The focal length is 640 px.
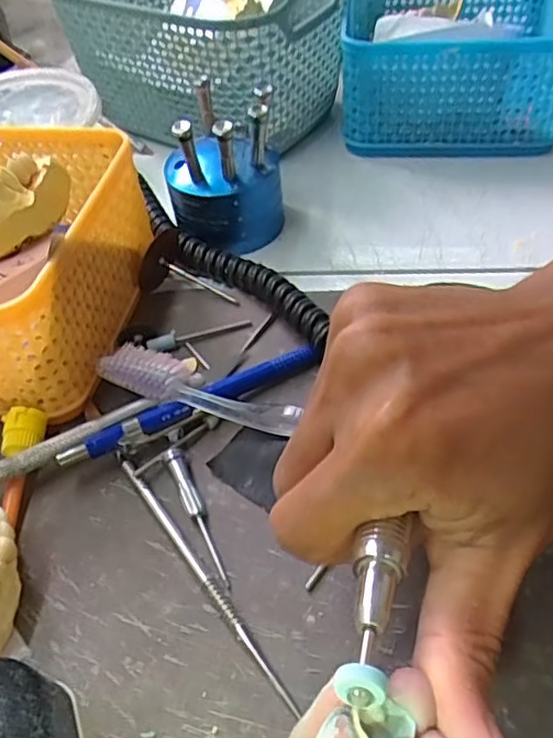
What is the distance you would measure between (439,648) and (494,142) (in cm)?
32.7

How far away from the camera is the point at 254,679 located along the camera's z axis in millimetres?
192

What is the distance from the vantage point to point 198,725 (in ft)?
0.606

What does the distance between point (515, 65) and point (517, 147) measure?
0.047m

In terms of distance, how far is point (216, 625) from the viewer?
0.672ft

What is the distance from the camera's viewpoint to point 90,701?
0.192 meters

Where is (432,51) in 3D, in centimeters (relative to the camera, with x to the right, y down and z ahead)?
(8.2, -16.5, 35.2)

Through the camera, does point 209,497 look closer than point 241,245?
Yes

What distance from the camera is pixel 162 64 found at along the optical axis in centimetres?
37.6

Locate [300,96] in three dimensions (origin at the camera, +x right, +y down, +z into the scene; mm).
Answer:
(14, -157, 389)

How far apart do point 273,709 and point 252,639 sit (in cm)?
2.2

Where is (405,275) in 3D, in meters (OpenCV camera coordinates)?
(0.065, -0.046, 0.328)

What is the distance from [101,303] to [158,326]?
38mm

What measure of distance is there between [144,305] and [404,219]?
0.148 metres

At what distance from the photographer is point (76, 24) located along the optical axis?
0.393m

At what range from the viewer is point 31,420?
0.257 meters

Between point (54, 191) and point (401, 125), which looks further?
point (401, 125)

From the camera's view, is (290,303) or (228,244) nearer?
(290,303)

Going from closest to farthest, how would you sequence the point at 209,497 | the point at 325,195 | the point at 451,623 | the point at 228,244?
the point at 451,623, the point at 209,497, the point at 228,244, the point at 325,195

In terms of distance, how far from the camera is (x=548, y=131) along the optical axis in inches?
14.85

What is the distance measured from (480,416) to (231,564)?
0.112 m

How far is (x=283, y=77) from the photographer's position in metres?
0.368

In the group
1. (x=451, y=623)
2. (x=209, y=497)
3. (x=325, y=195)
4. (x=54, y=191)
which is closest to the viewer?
(x=451, y=623)
